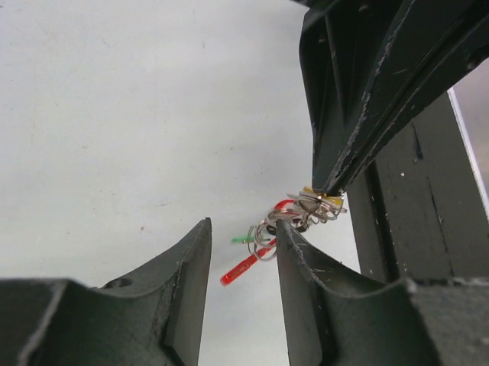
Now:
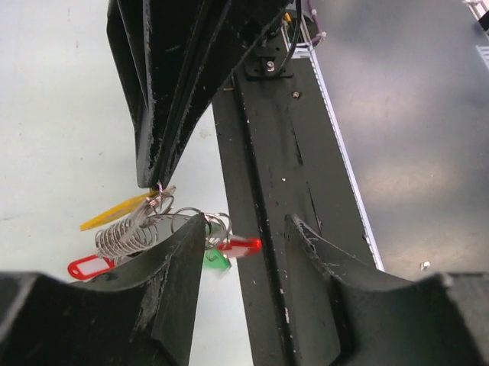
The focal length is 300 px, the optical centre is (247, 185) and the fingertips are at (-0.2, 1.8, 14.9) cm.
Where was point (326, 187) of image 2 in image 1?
[448, 183]
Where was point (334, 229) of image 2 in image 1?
[456, 226]
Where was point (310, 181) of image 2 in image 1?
[431, 177]
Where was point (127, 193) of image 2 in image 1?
[256, 185]
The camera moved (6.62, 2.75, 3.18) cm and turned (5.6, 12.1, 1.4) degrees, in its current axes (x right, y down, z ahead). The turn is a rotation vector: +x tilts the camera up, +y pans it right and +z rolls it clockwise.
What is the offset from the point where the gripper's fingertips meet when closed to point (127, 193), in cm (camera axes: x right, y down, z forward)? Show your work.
In image 1: (256, 185)
Lens distortion: small
With the camera's turn undone = (256, 185) rotated by (-5.6, -12.1, -1.4) degrees = (192, 215)
Disparity in x = 192 - 127 = 65 px
Pixels from centre = 192 - 247 = -55 px
Depth = (focal length · move right - pixels from centre · move ahead) / disparity = (300 · 6.62 - (-55) · 3.18) / 65 = (1986 - (-174.9)) / 65 = 2160.9 / 65 = 33.2 cm
Right of the camera = (x - centre x) · depth / focal length = (127 - 247) · 33.2 / 300 = -13.3 cm
Down from the camera = (y - centre y) · depth / focal length = (193 - 185) · 33.2 / 300 = 0.9 cm
Offset = (right, down, depth) - fingertips = (-13.3, 0.9, 33.2) - (-0.2, 1.8, 14.9) = (-13.1, -0.9, 18.3) cm
If I closed now, would that point be between the fingertips? no
